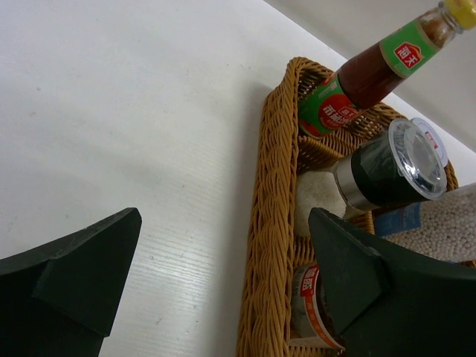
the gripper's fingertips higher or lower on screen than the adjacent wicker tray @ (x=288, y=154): lower
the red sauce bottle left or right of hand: right
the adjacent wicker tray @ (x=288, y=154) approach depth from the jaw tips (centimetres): 9.9
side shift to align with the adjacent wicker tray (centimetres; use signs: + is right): 5.3
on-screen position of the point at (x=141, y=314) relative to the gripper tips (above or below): below
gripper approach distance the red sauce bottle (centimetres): 16.3
